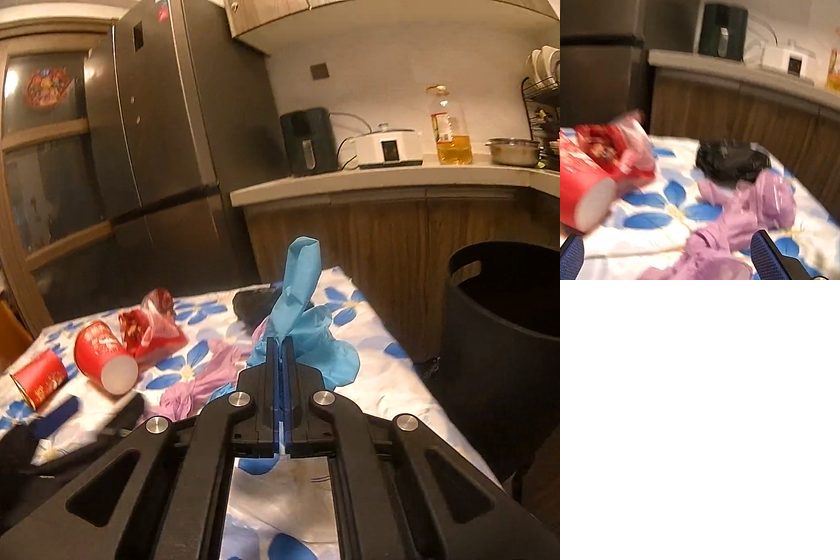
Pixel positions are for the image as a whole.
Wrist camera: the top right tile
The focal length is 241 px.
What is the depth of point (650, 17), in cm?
72.7
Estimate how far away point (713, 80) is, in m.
0.782
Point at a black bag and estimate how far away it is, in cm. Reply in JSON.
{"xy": [730, 158], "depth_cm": 29.7}
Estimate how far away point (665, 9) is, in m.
0.798
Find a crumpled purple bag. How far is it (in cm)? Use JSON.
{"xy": [710, 269], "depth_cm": 14.1}
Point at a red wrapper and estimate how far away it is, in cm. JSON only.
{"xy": [616, 151], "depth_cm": 24.1}
